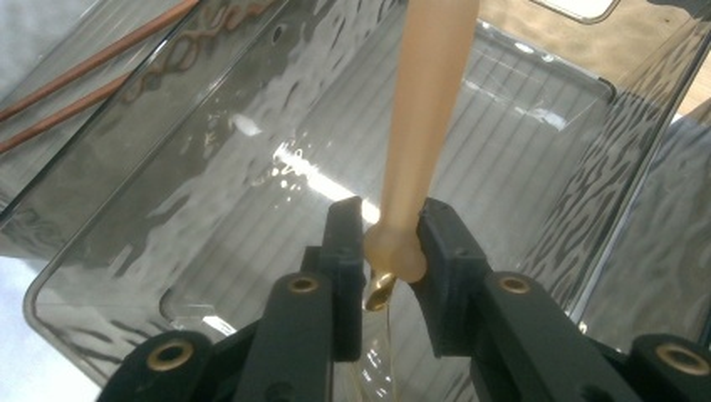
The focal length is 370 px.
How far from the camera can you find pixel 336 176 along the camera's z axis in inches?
8.36

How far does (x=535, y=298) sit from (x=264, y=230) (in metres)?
0.163

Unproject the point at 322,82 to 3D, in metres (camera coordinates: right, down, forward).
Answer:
(-0.020, -0.073, 0.223)

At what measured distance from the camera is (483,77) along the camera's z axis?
0.740 ft

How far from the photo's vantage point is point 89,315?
0.464ft

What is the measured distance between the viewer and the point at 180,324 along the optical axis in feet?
0.634

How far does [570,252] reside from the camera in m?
0.134

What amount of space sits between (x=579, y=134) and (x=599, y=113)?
0.020m

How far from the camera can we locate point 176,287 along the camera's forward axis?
0.652 ft

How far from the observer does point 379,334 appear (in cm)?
18.6

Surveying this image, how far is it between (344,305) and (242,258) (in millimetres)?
138

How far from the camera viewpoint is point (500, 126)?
21.5cm

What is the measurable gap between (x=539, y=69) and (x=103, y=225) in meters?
0.245

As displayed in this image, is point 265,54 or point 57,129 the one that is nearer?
point 265,54

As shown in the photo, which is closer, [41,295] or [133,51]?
[41,295]

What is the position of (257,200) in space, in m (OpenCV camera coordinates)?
(-0.056, -0.001, 0.211)
